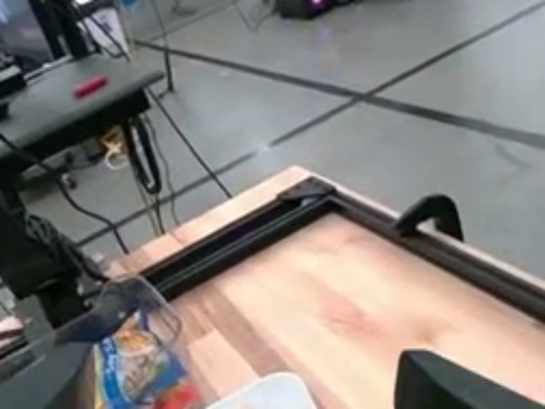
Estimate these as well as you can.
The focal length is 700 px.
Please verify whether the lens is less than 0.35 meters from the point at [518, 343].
no
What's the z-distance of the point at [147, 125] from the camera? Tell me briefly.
1.64 meters from the camera.
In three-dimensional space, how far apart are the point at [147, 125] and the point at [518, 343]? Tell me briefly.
Best guess: 1.17 meters.
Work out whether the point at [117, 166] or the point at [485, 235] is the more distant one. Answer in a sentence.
I'd go with the point at [117, 166].
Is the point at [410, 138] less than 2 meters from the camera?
no
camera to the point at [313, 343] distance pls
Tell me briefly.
0.72 meters from the camera.
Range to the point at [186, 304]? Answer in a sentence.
The depth is 0.85 meters.
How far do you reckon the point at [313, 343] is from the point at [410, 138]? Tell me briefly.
About 2.48 meters, straight-line.
